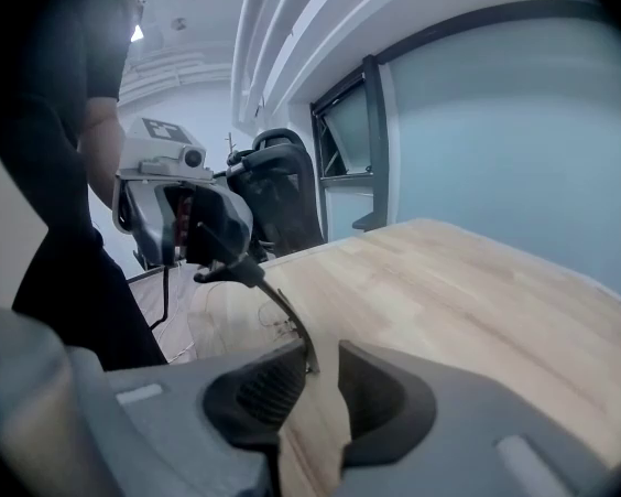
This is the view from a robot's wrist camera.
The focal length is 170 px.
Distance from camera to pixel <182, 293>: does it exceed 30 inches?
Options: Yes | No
Yes
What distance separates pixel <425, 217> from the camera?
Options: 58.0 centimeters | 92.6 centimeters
92.6 centimeters
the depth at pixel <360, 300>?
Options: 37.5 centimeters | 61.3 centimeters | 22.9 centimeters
22.9 centimeters
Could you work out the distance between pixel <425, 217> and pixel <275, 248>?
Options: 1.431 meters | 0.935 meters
0.935 meters
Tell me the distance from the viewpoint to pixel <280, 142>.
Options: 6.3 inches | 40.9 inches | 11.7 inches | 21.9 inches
21.9 inches
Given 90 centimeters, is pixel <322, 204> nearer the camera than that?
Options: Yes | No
No
